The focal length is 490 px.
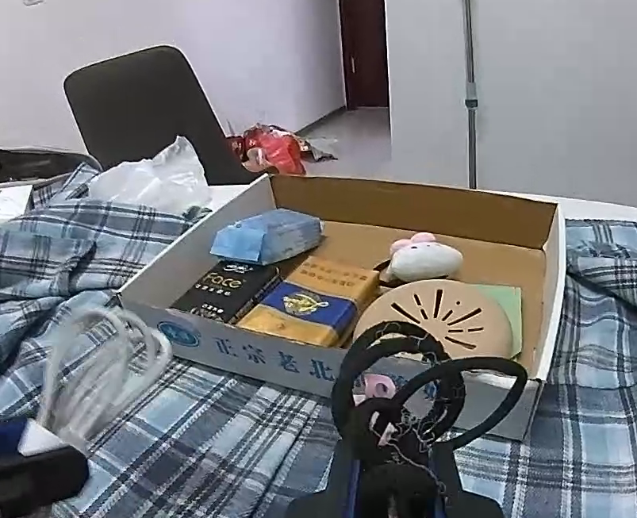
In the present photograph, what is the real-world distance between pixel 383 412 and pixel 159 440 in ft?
0.53

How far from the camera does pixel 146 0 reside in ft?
6.62

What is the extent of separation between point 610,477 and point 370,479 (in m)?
0.14

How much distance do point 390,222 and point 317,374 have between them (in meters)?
0.18

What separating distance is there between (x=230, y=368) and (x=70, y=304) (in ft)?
0.54

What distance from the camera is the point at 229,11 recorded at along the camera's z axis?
262.2 centimetres

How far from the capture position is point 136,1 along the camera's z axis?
1964mm

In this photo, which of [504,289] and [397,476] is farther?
[504,289]

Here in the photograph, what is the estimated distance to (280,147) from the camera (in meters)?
2.54

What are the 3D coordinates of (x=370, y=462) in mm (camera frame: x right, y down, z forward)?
(11, 47, 105)

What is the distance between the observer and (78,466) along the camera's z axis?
0.13 metres

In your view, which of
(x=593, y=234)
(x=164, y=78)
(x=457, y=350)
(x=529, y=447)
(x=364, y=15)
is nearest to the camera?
(x=529, y=447)

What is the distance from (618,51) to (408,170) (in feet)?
2.40

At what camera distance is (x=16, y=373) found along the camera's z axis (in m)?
0.27

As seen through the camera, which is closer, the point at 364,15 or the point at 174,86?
the point at 174,86

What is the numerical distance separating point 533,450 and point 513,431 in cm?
1.3

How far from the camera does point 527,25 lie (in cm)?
112.9

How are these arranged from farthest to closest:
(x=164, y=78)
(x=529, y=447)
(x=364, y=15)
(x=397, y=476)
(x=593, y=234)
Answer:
1. (x=364, y=15)
2. (x=164, y=78)
3. (x=593, y=234)
4. (x=529, y=447)
5. (x=397, y=476)

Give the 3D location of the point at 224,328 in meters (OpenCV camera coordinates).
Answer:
(-0.048, 0.034, 0.241)

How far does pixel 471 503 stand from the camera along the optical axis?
0.279 ft

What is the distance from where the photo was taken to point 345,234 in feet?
1.26

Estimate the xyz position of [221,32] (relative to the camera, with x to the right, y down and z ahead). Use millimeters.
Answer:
(-591, -1323, 2595)

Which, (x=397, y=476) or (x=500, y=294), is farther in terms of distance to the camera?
(x=500, y=294)
